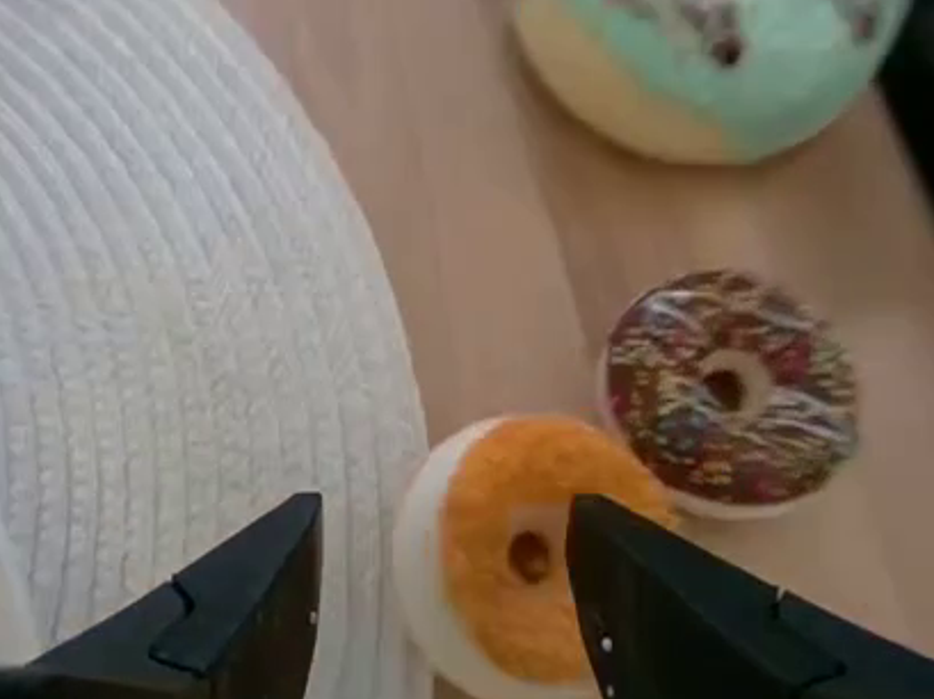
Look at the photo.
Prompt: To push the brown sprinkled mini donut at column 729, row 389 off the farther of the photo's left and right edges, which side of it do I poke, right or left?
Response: right

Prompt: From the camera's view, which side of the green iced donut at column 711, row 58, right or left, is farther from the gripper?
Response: right

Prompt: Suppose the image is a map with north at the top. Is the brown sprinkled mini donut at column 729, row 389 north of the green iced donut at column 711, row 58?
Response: no

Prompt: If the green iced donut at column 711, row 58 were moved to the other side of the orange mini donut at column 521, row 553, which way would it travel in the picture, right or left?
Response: left

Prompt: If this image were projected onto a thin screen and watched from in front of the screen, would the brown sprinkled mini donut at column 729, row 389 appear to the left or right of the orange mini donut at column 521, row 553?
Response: right

